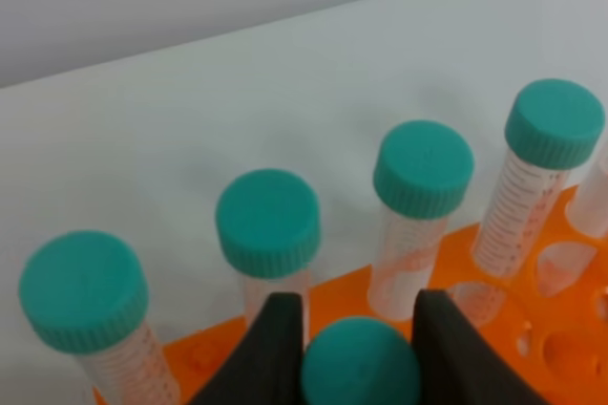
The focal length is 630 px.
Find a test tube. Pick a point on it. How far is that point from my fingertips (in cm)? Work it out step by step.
Where the fingertips would meet: at (359, 339), depth ≈ 12.4 cm
Test tube: at (360, 376), depth ≈ 10.6 cm
Ahead = object depth − fingertip depth = 10.6 − 12.4 = -1.8 cm
Right of the fingertips ≈ 0.0 cm
Down from the fingertips ≈ 0.2 cm
Straight-line distance = √(ahead² + right² + down²) = √((-1.8)² + 0.0² + 0.2²) = 1.8 cm
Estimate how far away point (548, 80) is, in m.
0.153
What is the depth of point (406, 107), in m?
0.313
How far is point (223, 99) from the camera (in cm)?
31.0
